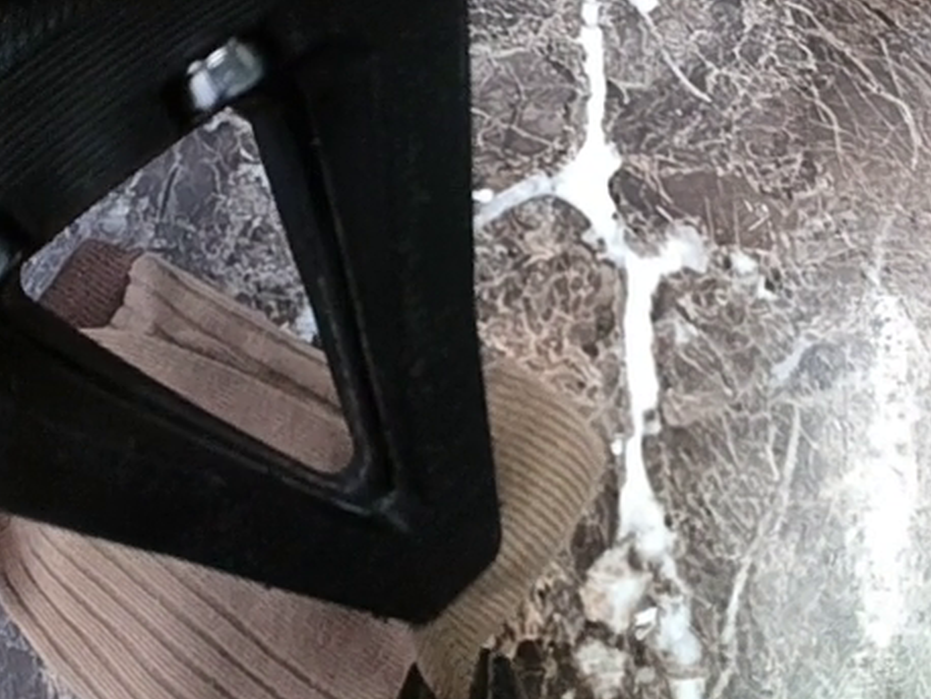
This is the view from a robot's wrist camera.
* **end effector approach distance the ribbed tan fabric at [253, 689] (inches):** 0.7
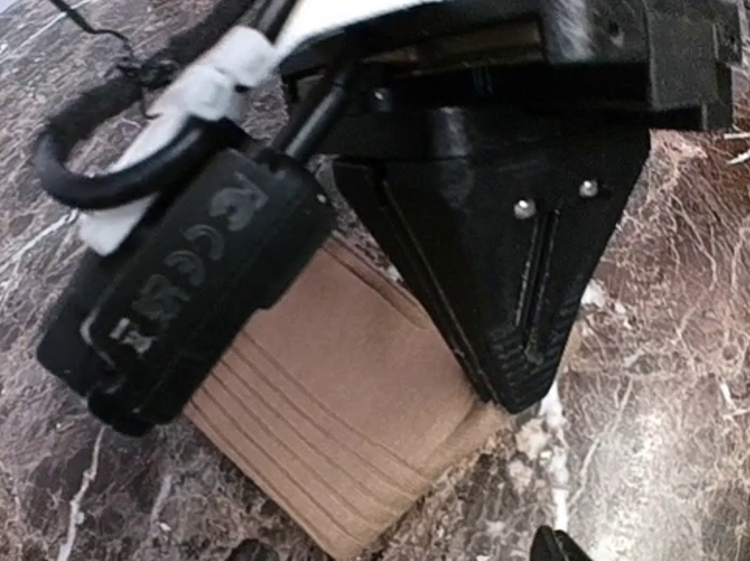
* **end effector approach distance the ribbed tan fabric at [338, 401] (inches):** 3.1
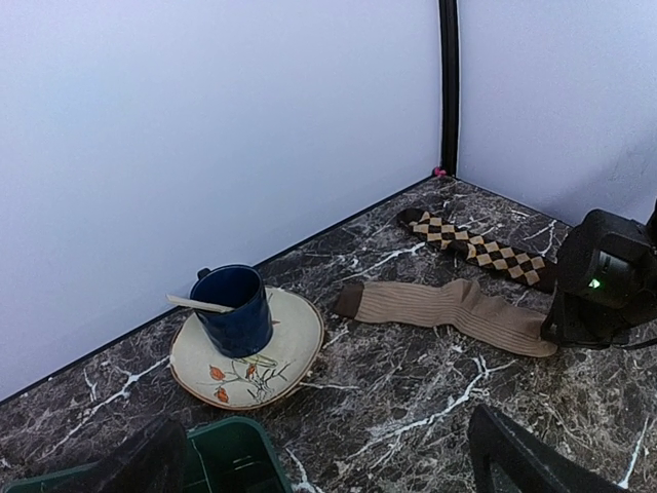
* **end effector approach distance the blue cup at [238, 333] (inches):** 10.0
